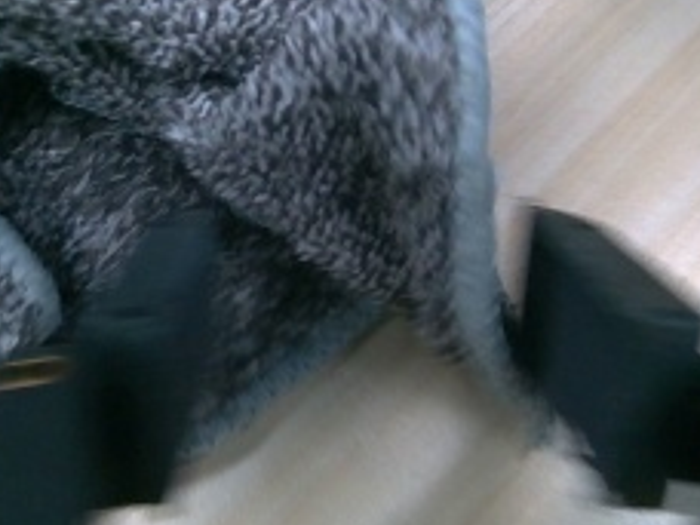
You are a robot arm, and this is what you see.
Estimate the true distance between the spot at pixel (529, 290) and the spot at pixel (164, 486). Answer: 5.3 cm
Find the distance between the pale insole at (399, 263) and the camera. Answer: I'd need a view that shows the pale insole, and this one doesn't.
